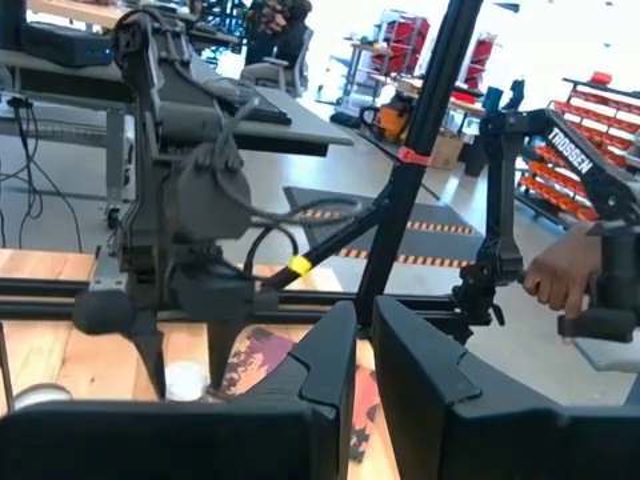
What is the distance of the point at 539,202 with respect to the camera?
4.215m

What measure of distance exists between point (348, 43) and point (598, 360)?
460.4 centimetres

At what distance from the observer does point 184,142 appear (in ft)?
1.172

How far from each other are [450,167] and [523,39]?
1.499 metres

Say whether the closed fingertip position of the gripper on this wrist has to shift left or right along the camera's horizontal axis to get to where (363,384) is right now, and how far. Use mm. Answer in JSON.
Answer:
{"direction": "right", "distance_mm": 52}

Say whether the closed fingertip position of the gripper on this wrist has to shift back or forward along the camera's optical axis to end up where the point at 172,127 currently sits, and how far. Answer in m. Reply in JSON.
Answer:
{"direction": "forward", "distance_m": 0.240}

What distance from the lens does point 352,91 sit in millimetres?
4925

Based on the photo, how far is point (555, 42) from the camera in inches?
172.96

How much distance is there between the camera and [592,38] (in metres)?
4.269

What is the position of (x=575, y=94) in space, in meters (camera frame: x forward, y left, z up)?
(4.128, -2.465, 1.410)

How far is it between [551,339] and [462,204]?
1843 millimetres

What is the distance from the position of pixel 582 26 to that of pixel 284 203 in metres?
3.705

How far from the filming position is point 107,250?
0.748 meters

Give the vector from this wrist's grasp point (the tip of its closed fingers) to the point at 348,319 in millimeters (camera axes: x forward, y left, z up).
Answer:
(-17, 5, 3)

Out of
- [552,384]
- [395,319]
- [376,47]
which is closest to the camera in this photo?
[395,319]

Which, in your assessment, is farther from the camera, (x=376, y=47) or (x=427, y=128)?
(x=376, y=47)

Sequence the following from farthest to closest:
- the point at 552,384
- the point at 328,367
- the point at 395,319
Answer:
the point at 552,384
the point at 395,319
the point at 328,367

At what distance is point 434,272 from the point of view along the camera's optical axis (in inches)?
103.94

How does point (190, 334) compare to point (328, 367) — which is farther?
point (190, 334)

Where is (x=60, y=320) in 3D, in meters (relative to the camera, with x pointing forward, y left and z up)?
(0.611, 0.369, -0.115)

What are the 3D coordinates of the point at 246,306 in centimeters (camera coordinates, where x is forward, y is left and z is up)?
(37.1, 6.4, -5.7)

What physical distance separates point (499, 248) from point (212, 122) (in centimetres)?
60.6

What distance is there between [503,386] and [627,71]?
17.336ft

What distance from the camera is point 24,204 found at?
217.8cm

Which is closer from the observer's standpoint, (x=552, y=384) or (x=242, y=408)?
(x=242, y=408)

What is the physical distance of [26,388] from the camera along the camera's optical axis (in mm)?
465

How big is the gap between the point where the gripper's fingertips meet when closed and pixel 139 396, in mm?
515
